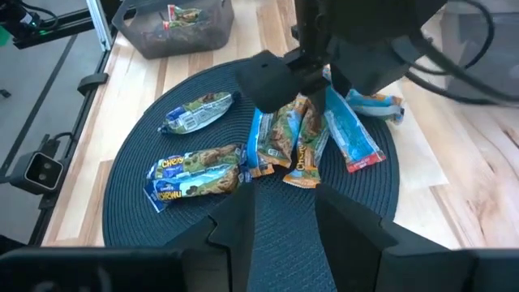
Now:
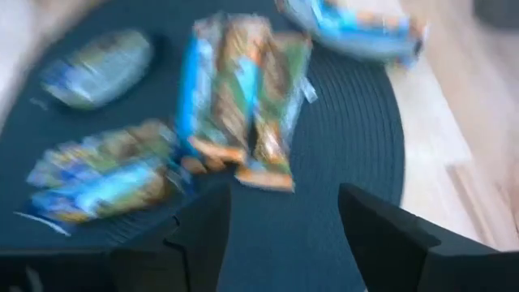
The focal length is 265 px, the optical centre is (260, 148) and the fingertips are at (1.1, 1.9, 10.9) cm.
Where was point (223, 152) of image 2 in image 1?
[276, 162]
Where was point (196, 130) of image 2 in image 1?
[259, 149]
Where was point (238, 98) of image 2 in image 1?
[288, 133]
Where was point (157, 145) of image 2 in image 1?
[232, 157]
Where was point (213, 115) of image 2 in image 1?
[271, 141]
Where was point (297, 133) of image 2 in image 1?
[325, 158]
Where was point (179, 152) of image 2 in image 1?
[245, 163]
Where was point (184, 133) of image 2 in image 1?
[250, 152]
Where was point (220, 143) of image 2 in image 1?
[275, 156]
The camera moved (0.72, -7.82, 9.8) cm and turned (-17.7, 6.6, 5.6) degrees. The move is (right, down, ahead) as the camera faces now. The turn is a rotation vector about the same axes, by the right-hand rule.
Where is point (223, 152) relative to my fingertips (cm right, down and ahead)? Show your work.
Same point in image 1: (276, 162)
Lens distortion: small
Corrected for the turn = (276, 162) rotated by (17.7, -6.6, -5.6) degrees = (242, 78)
Parallax in y = 78 - 152 = -74 px
Pixels from centre = 78 - 148 = -70 px
Depth = (focal length × move down - pixels from centre × move ahead) / parallax = (265 × (-7.82) - (-70) × 9.8) / (-74) = (-2072.3 - (-686)) / (-74) = -1386.3 / (-74) = 18.7 cm
Right of the camera = (x - centre x) × depth / focal length = (223 - 260) × 18.7 / 265 = -2.6 cm
Down from the camera = (y - centre y) × depth / focal length = (152 - 148) × 18.7 / 265 = 0.3 cm
Offset = (right, down, depth) - fingertips = (-2.6, 0.3, 18.7) - (1.1, 1.9, 10.9) = (-3.7, -1.6, 7.8) cm
Between the fingers? no
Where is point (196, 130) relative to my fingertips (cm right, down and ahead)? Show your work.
Same point in image 1: (259, 149)
Lens distortion: small
Corrected for the turn = (259, 149) rotated by (17.7, -6.6, -5.6) degrees = (223, 66)
Parallax in y = 66 - 130 = -64 px
Pixels from centre = 66 - 148 = -82 px
Depth = (focal length × move down - pixels from centre × move ahead) / parallax = (265 × (-7.82) - (-82) × 9.8) / (-64) = (-2072.3 - (-803.6)) / (-64) = -1268.7 / (-64) = 19.8 cm
Right of the camera = (x - centre x) × depth / focal length = (196 - 260) × 19.8 / 265 = -4.8 cm
Down from the camera = (y - centre y) × depth / focal length = (130 - 148) × 19.8 / 265 = -1.3 cm
Offset = (right, down, depth) - fingertips = (-4.8, -1.3, 19.8) - (1.1, 1.9, 10.9) = (-5.9, -3.2, 8.9) cm
Between the fingers? no
